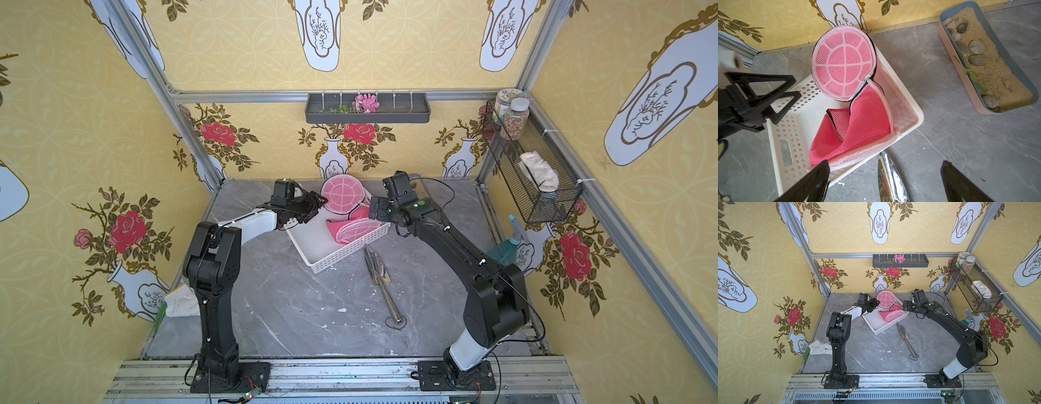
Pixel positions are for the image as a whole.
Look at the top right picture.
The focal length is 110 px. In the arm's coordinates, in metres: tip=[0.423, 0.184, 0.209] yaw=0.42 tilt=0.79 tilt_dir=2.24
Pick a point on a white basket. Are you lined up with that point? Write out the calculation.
White basket: at (788, 140)
Going straight down, the gripper lands at: (903, 148)
Error right in the picture ~ -0.316 m
Error up in the picture ~ 0.016 m
Picture right, in the arm's axes = (cos(yaw), sin(yaw)) = (cos(0.42), sin(0.42)) = (0.913, 0.408)
Picture up, in the arm's axes = (-sin(yaw), cos(yaw)) = (-0.408, 0.913)
Move = error right * picture right + error up * picture up = -0.316 * (0.913, 0.408) + 0.016 * (-0.408, 0.913) = (-0.295, -0.114) m
Target = tip + move = (0.423, 0.184) + (-0.295, -0.114) = (0.128, 0.070) m
Length of the move = sqrt((-0.295)**2 + (-0.114)**2) = 0.316 m
Lined up (within 0.02 m)? 0.316 >= 0.02, so no
